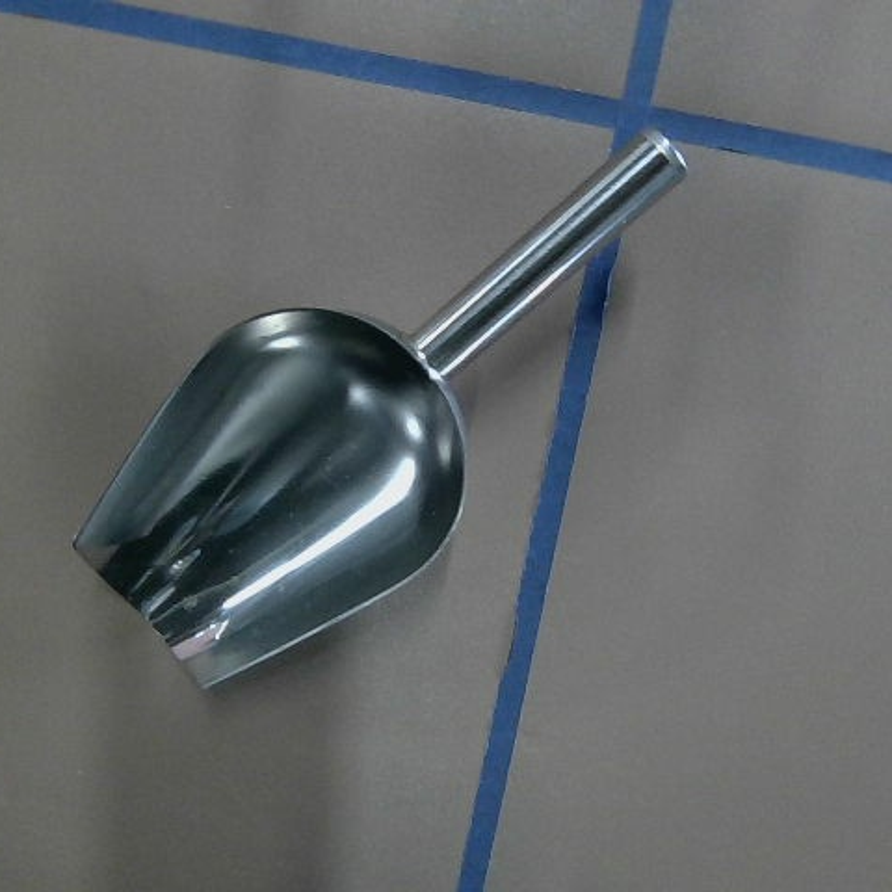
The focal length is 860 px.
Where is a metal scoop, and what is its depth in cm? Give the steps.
Location: (292, 482)
Edges: (144, 616), (663, 138)
Apparent size = sqrt((663 - 144)**2 + (616 - 138)**2) = 706 px
Physical size ~ 22.9 cm
Distance from the camera = focal length * physical size / apparent size = 860 * 22.9 / 706 = 27.9 cm
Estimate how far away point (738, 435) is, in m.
0.307
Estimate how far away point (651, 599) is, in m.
0.314
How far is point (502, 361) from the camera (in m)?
0.305
